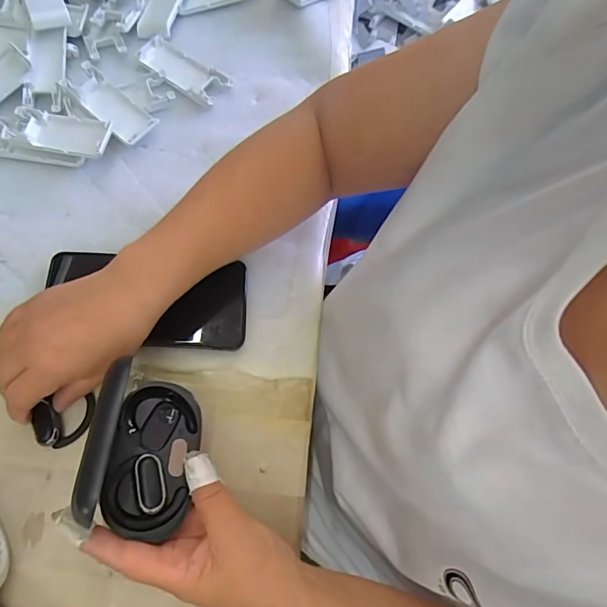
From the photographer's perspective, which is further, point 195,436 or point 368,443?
point 368,443

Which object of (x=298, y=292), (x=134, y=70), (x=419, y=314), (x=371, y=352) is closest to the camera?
(x=419, y=314)

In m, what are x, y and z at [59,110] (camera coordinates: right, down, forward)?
(-0.241, -0.189, 0.412)

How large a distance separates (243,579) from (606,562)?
0.167 metres

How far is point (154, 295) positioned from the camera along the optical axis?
0.975ft

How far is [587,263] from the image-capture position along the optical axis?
0.213 metres

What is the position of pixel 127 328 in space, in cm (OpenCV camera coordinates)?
(-11.9, 1.7, 29.2)

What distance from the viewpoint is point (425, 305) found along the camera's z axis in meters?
0.278

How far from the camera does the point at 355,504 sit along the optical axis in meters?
0.375

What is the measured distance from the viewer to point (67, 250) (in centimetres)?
37.0

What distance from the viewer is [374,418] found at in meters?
0.330

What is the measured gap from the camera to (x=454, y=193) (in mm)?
289

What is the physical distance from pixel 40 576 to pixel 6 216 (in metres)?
0.294

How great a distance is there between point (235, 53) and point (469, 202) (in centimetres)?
32.5

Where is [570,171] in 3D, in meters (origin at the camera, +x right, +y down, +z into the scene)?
(0.114, -0.058, 0.223)

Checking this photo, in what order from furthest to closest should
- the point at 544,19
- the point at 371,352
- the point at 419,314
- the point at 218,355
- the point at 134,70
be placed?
the point at 134,70 → the point at 218,355 → the point at 371,352 → the point at 419,314 → the point at 544,19

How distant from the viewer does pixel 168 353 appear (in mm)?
362

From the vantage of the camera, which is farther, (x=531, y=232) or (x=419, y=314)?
(x=419, y=314)

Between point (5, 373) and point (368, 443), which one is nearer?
point (5, 373)

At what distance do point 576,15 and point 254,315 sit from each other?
265 mm

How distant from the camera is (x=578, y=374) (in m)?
0.211

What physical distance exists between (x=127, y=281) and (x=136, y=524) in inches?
5.89

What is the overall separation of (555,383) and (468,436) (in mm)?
51
